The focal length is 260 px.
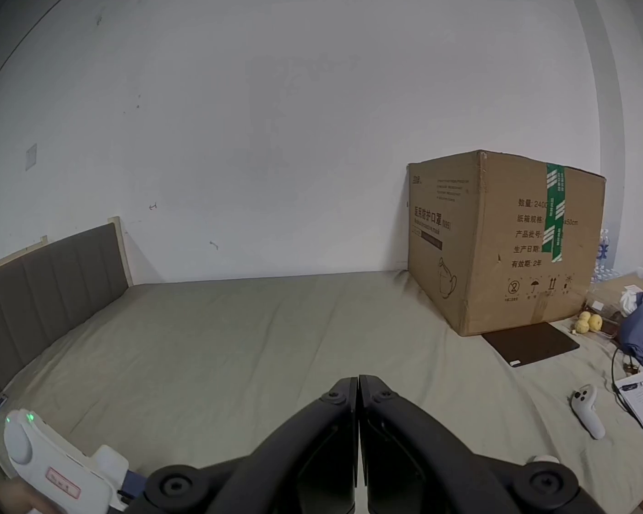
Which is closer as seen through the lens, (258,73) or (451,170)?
(451,170)

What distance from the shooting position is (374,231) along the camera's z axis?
1.17m

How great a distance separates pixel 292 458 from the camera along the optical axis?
55 millimetres

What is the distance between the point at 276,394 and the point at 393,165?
3.273 ft

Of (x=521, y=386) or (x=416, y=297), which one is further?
(x=416, y=297)

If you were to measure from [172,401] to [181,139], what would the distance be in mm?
1109

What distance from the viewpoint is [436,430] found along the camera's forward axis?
0.06m

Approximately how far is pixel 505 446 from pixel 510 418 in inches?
2.82

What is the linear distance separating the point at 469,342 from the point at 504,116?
1.14m

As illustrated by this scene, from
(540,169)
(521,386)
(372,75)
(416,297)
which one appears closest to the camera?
(521,386)

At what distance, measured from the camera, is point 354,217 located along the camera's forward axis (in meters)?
1.15

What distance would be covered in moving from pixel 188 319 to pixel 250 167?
2.236 feet

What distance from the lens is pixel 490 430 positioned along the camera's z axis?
1.055 feet

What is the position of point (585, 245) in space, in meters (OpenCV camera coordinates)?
(0.807, -0.048, 0.517)

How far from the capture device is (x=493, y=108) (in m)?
0.95

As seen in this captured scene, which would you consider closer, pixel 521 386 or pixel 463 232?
pixel 521 386

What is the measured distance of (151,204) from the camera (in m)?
1.16

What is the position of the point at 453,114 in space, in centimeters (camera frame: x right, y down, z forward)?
(58.8, -67.7, 98.8)

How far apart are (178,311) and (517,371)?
1099 millimetres

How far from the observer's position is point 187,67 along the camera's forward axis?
96.6 cm

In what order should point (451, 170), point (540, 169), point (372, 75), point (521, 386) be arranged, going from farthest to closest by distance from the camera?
point (372, 75), point (451, 170), point (540, 169), point (521, 386)

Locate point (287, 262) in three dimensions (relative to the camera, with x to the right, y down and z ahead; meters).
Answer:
(-0.161, 0.023, 1.219)

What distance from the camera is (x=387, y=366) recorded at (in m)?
0.55
